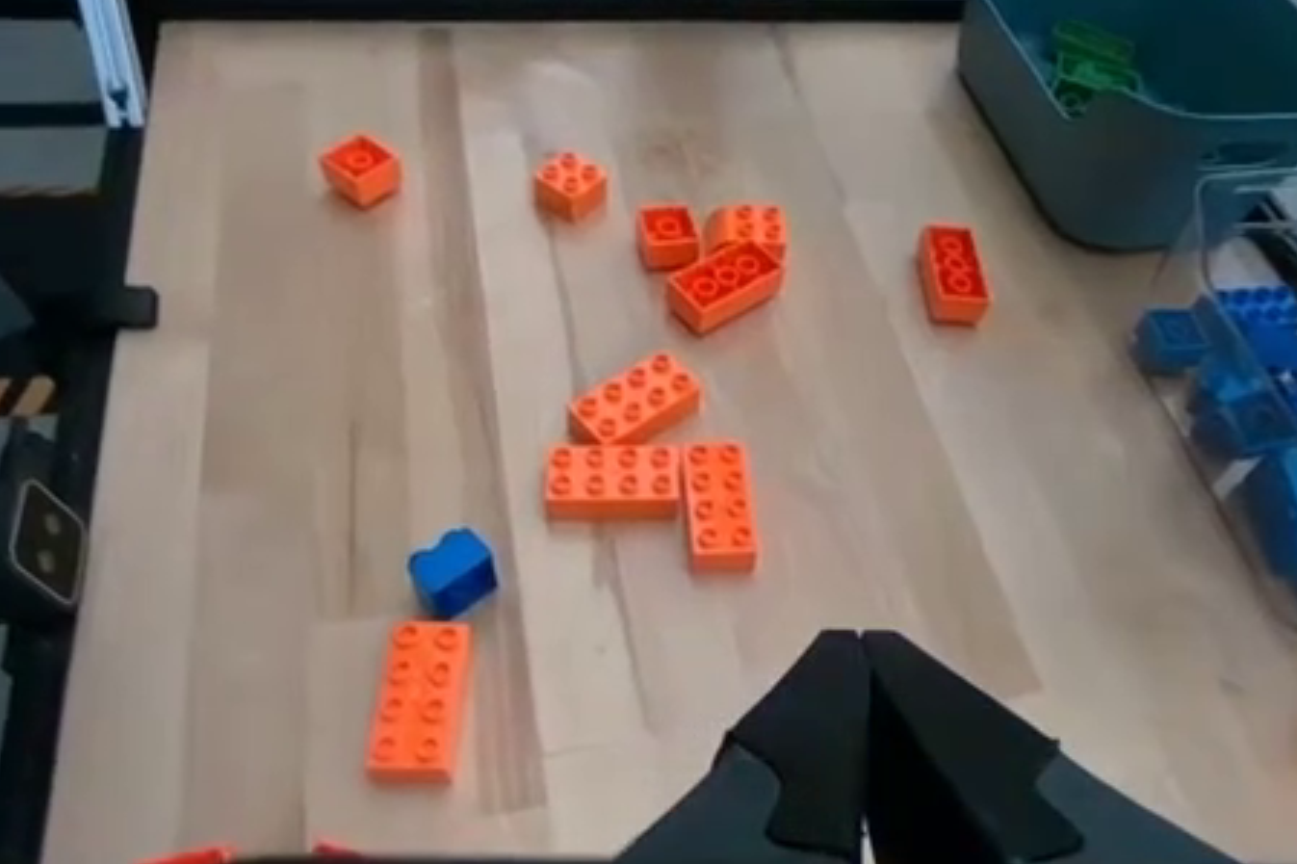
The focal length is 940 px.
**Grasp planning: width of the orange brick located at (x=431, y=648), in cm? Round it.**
3 centimeters

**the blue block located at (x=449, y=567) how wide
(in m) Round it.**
0.03 meters

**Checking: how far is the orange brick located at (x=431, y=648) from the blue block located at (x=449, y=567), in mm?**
35 millimeters

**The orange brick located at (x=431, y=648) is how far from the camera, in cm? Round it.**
40 centimeters

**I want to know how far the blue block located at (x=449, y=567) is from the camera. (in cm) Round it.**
41 centimeters

